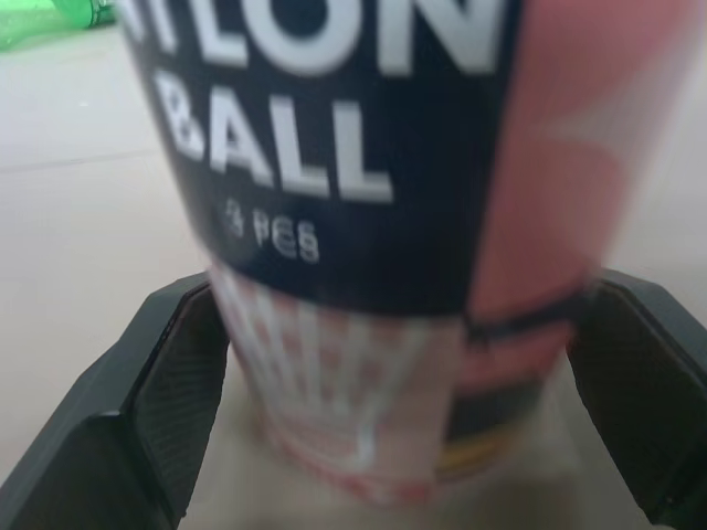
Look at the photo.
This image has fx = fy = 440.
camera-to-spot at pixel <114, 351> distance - 6.2cm.
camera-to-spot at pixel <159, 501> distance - 6.1cm.
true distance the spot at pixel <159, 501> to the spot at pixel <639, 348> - 7.4cm.
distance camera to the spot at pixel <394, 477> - 7.1cm.
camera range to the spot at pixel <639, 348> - 6.6cm.
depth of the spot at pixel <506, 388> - 6.3cm.
